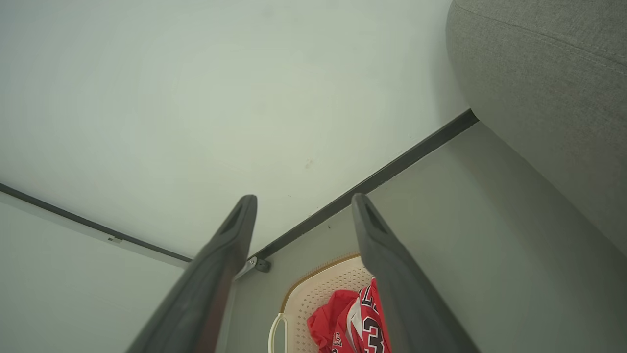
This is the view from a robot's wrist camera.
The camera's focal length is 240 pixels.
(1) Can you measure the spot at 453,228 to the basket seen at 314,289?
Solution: 0.341 meters.
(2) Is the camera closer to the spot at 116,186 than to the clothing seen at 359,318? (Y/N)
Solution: N.
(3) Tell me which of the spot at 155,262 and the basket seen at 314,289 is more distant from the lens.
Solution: The spot at 155,262.
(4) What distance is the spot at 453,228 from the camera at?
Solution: 0.508 meters.
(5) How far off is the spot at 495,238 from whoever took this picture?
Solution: 0.443 meters.
